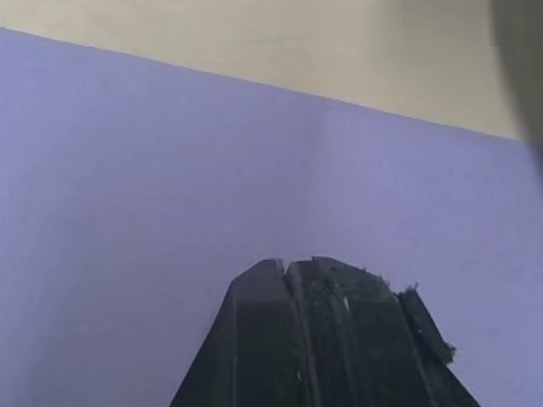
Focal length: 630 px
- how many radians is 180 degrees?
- 180 degrees is pi radians, or about 3.14.
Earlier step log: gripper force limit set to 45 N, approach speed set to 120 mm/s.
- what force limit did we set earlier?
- 45 N
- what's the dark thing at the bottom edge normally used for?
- It looks like gripper fingers, which are used to grasp and hold objects.
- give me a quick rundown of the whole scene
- A flat, plain purple-blue sheet fills most of the view, with a pale beige surface showing beyond its edge. Dark, worn-looking gripper fingers come in from the bottom, and there's a blurry grey shape in the top right corner. Nothing is visibly held in the fingers.
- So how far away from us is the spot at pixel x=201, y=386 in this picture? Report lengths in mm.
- 65 mm
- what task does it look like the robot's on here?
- Possibly reaching toward a flat purple sheet
